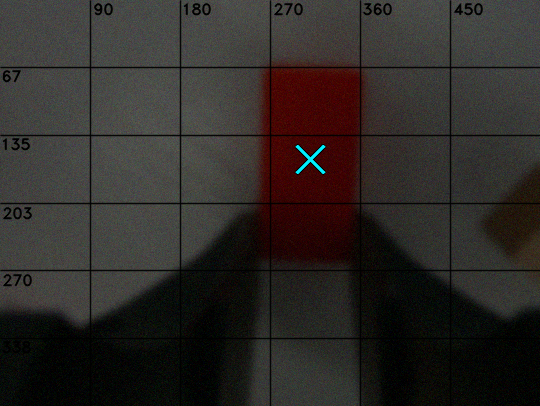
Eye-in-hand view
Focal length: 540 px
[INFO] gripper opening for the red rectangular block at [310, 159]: 0.024 m
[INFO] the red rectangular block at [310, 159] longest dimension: 0.051 m
